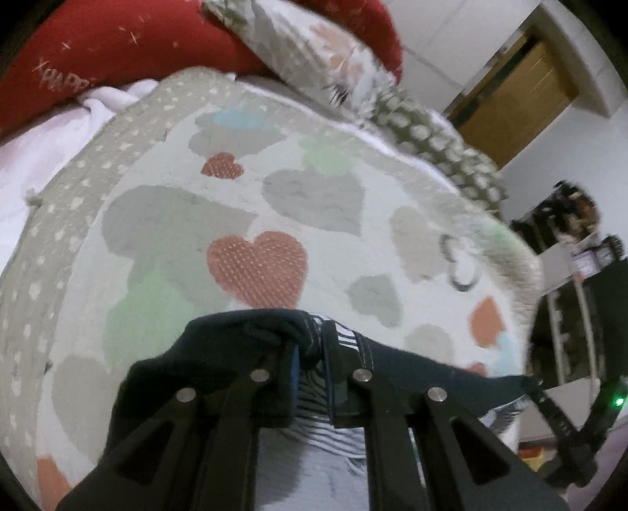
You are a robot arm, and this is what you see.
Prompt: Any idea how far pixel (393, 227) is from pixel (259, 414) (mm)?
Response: about 282 millimetres

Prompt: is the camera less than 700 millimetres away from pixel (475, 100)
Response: no

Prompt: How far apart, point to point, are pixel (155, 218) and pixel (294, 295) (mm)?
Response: about 146 millimetres

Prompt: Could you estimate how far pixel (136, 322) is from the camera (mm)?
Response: about 142 millimetres

